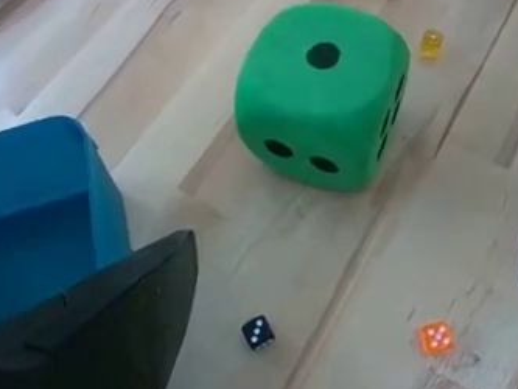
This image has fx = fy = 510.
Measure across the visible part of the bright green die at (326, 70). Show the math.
True size ~ 9.9 cm
Edges: (291, 176), (347, 8)
Apparent size = sqrt((347 - 291)**2 + (176 - 8)**2) = 177 px
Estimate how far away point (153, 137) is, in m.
0.333
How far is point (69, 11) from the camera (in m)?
0.388
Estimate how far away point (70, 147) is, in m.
0.280
